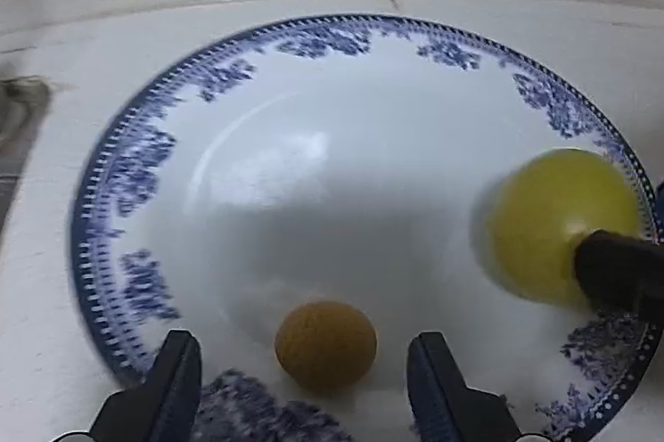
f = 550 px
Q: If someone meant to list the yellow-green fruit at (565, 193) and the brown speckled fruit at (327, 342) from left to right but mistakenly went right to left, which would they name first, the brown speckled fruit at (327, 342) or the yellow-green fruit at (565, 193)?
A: the yellow-green fruit
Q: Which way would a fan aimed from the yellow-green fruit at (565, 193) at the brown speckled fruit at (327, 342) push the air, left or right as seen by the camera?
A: left
